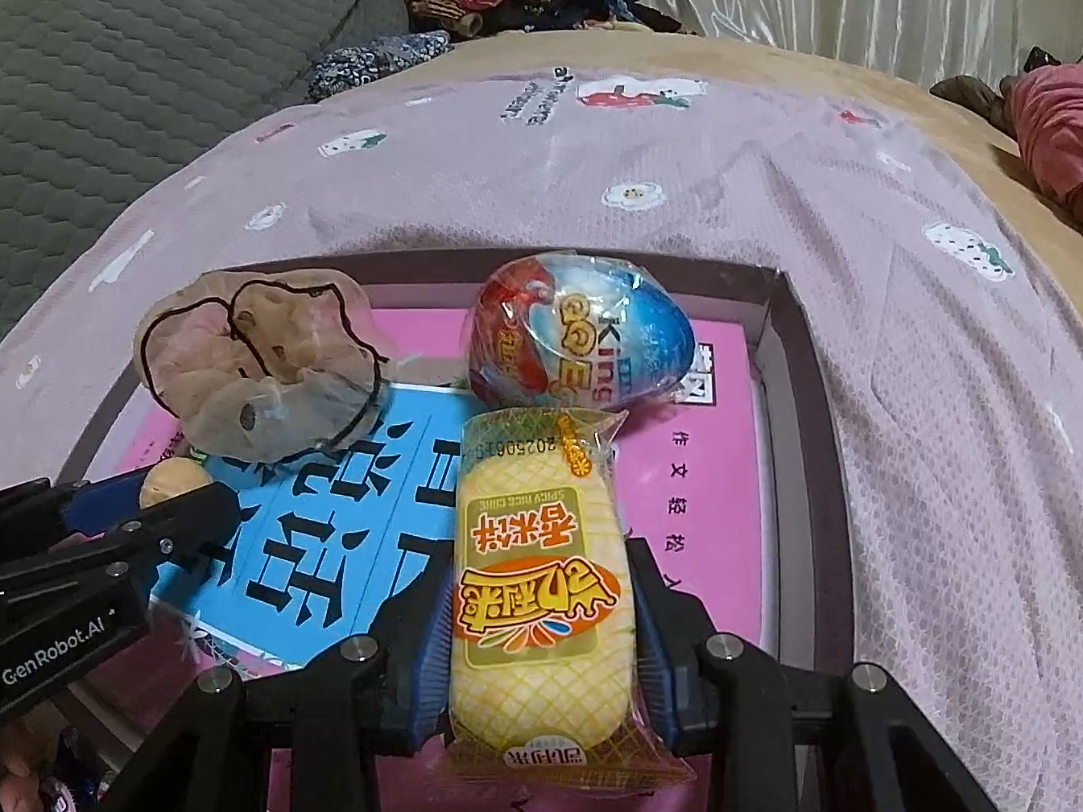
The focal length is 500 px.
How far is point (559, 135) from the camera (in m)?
0.35
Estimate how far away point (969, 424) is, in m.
0.15
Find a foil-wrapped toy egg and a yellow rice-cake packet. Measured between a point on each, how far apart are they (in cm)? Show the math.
Foil-wrapped toy egg: at (572, 330), depth ≈ 14.1 cm
Yellow rice-cake packet: at (546, 638), depth ≈ 9.2 cm
Offset across the image ≈ 7.0 cm
Depth offset = 14.1 - 9.2 = 4.9 cm
Total distance = sqrt(offset across the image^2 + depth offset^2) = sqrt(7.0^2 + 4.9^2) = 8.5 cm
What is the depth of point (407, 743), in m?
0.06
